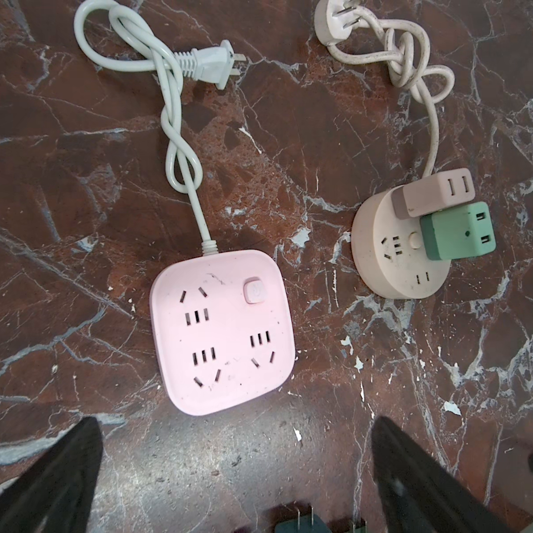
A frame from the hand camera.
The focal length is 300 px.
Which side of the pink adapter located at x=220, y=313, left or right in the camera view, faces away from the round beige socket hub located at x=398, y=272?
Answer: left
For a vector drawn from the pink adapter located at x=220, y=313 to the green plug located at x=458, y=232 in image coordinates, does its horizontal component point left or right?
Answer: right
